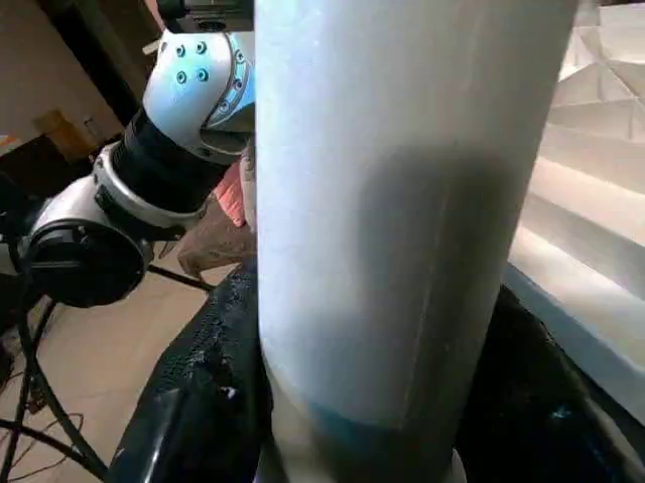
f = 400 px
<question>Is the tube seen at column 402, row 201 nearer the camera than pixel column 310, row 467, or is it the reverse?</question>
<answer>the tube seen at column 402, row 201</answer>
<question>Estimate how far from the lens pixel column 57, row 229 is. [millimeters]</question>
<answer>approx. 276 millimeters</answer>
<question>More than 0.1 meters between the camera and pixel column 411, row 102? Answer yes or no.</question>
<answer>no</answer>
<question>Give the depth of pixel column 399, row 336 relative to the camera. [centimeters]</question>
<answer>approx. 6.0 centimeters</answer>
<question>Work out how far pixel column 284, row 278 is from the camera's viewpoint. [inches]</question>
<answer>approx. 2.5 inches</answer>
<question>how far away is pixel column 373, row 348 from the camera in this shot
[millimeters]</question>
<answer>approx. 61 millimeters</answer>
